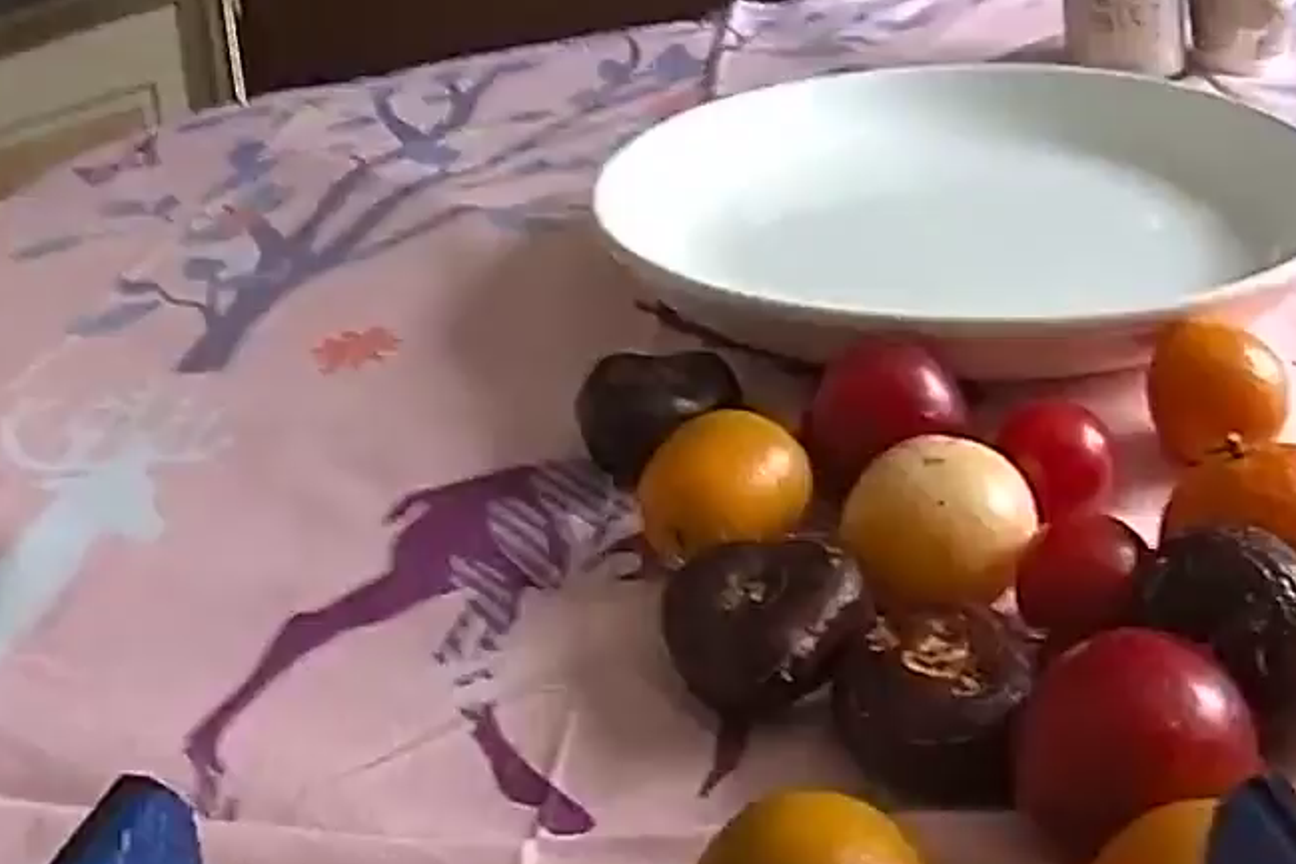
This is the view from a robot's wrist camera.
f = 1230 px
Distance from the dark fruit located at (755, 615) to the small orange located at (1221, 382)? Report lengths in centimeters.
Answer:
Around 13.2 centimetres, point to point.
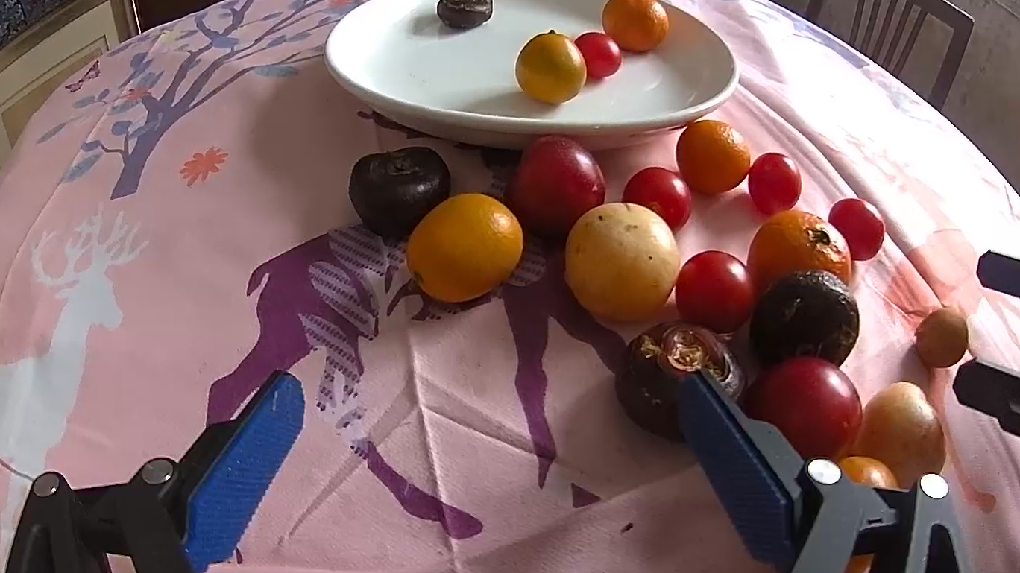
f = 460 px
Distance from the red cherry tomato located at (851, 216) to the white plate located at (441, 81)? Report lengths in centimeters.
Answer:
Around 23.5 centimetres, point to point.
